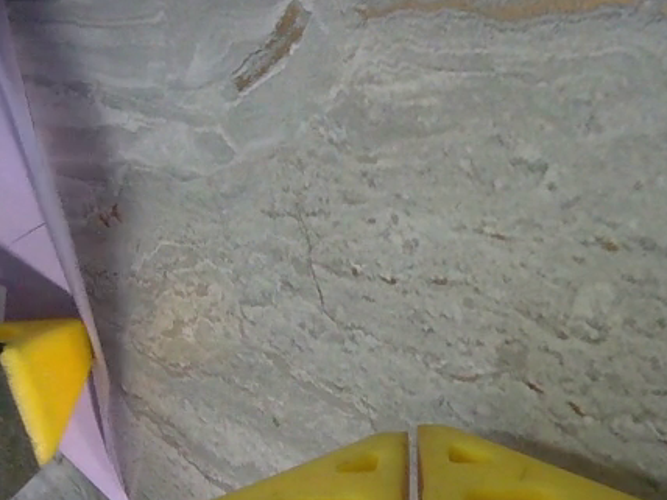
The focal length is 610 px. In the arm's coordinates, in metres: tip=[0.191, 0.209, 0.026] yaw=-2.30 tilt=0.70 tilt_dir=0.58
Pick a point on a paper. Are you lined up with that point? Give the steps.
Paper: at (8, 197)
Spot straight below the gripper: (463, 418)
Offset right in the image ≈ -0.146 m
Offset up in the image ≈ 0.024 m
Image right, in the arm's axes = (cos(yaw), sin(yaw)) = (cos(-2.30), sin(-2.30)) = (-0.666, -0.746)
Image up, in the arm's axes = (-sin(yaw), cos(yaw)) = (0.746, -0.666)
Move = offset right × image right + offset up × image up = -0.146 × (-0.666, -0.746) + 0.024 × (0.746, -0.666) = (0.115, 0.093) m
Goal = tip + move = (0.191, 0.209) + (0.115, 0.093) = (0.306, 0.302) m
Distance to move = √(0.115² + 0.093²) = 0.148 m
Lined up (within 0.02 m)? 0.148 ≥ 0.02, so no
